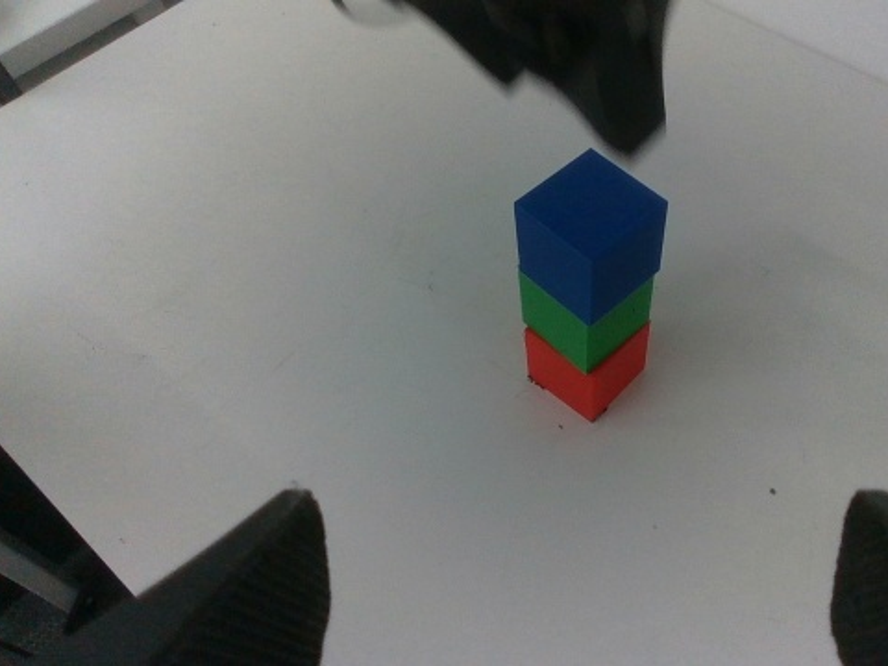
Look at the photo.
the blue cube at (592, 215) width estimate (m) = 0.068
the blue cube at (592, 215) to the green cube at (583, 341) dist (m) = 0.068
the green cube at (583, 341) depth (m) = 0.406
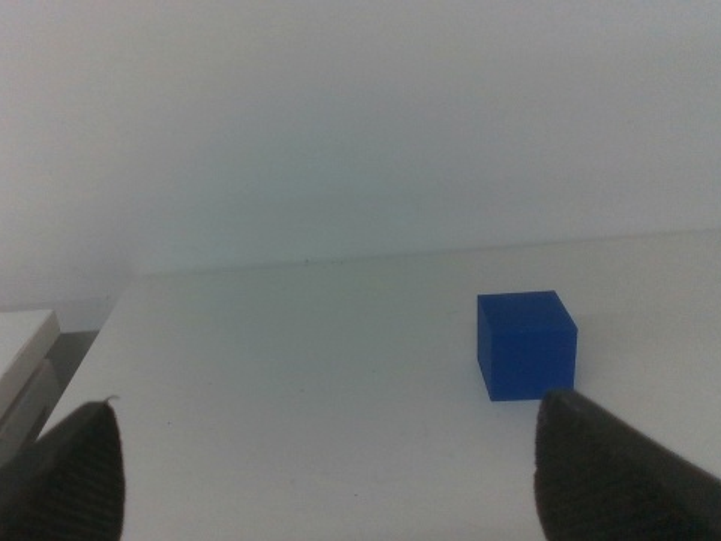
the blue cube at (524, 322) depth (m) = 0.404
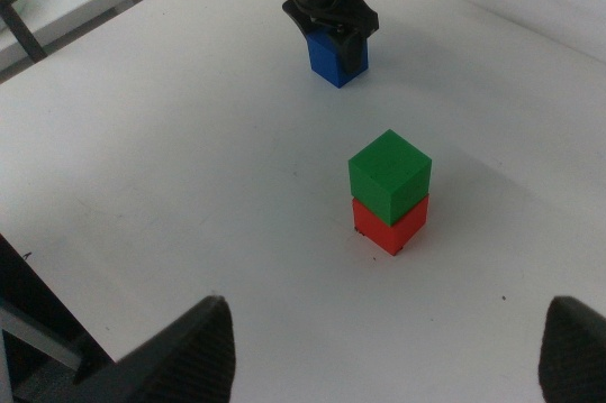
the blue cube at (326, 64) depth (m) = 0.581
